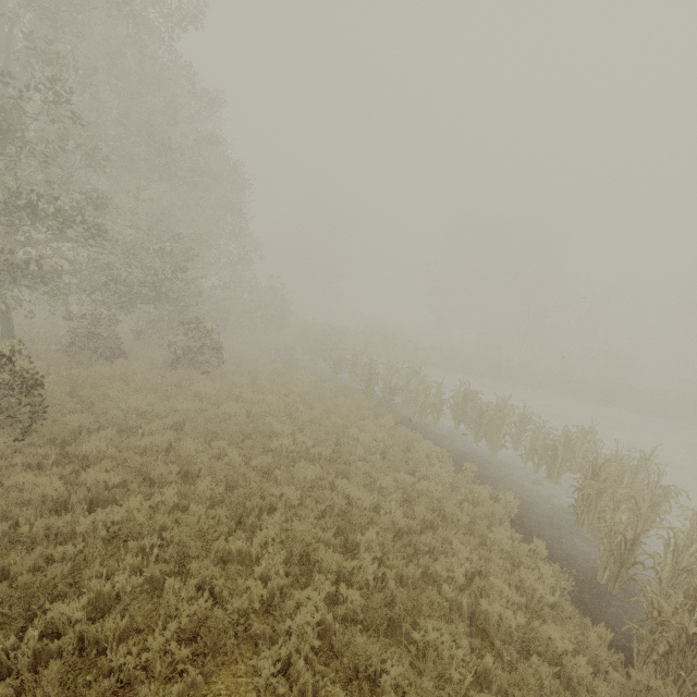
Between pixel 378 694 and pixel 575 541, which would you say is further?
pixel 575 541

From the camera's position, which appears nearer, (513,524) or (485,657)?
(485,657)

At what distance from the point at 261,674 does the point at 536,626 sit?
3.96 m

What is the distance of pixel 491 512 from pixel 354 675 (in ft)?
16.9

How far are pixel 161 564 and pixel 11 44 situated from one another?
17.6 meters

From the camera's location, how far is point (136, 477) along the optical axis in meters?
6.74

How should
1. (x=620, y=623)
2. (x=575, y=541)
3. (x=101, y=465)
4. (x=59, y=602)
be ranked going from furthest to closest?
1. (x=575, y=541)
2. (x=101, y=465)
3. (x=620, y=623)
4. (x=59, y=602)

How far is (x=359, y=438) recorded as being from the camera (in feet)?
33.5

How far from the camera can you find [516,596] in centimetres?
558

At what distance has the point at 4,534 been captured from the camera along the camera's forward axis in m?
5.41

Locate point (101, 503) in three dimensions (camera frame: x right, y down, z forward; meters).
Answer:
(-4.56, 2.87, 6.44)

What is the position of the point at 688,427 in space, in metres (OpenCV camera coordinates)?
(22.69, 5.26, 23.23)

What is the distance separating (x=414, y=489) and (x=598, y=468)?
4.54 meters

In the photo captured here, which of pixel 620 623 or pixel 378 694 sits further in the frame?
pixel 620 623

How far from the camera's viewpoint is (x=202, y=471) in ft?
25.2

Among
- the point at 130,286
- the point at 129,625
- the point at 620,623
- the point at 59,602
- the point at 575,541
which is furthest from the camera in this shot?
the point at 130,286

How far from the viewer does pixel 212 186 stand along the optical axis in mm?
20625

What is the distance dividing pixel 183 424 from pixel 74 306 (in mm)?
20063

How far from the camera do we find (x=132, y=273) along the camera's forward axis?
45.1 ft

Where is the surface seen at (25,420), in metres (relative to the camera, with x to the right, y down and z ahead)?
(-7.74, 1.74, 8.35)

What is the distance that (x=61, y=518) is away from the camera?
19.0 ft
